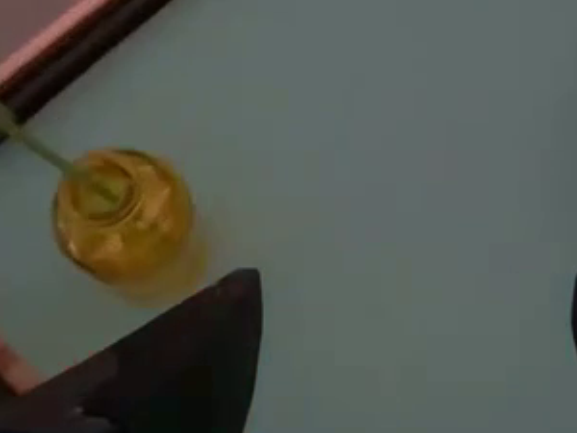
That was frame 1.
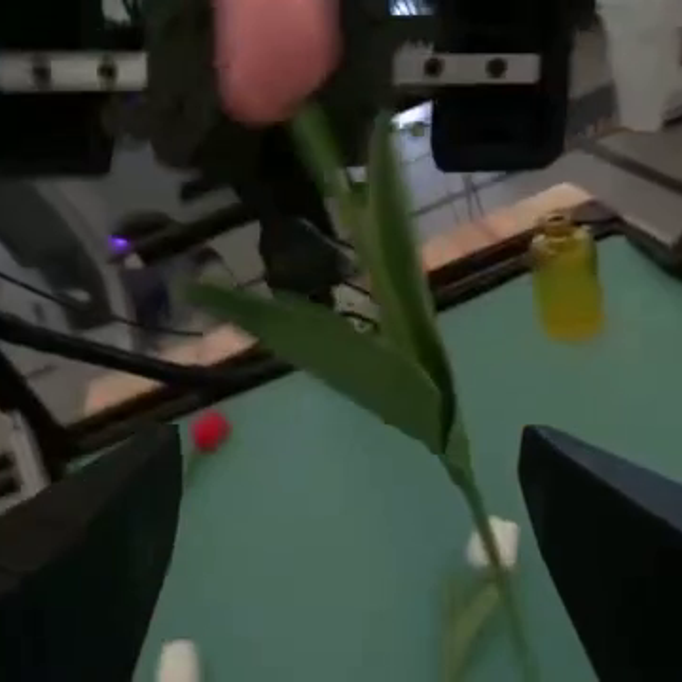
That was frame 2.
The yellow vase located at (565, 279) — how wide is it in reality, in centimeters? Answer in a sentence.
The estimated width of the yellow vase located at (565, 279) is 6.0 centimeters.
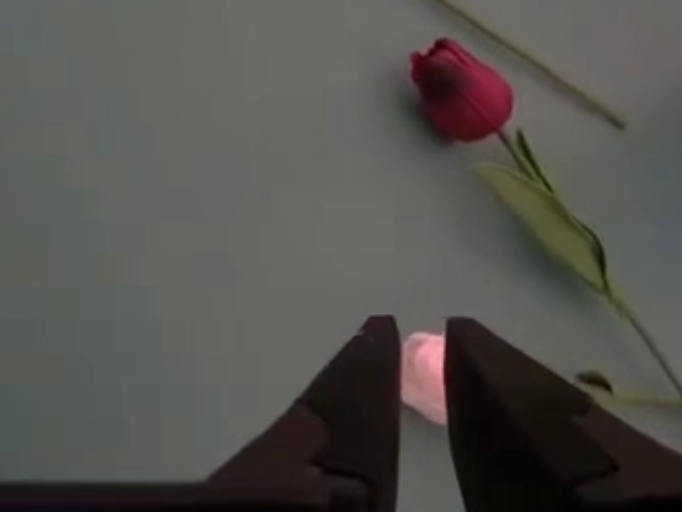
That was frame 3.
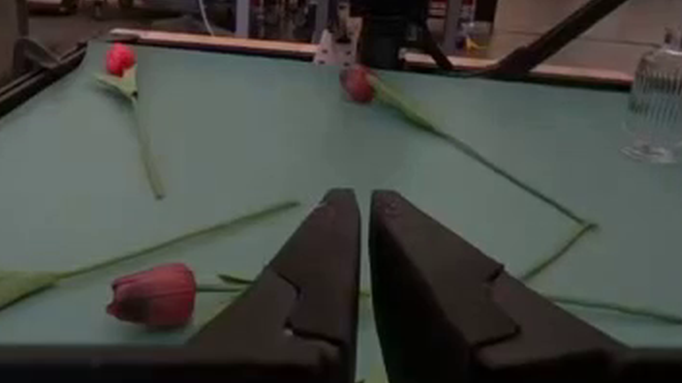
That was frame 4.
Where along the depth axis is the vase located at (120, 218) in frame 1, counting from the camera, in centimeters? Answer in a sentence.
The vase located at (120, 218) in frame 1 lies at roughly 28.2 centimeters from the camera.
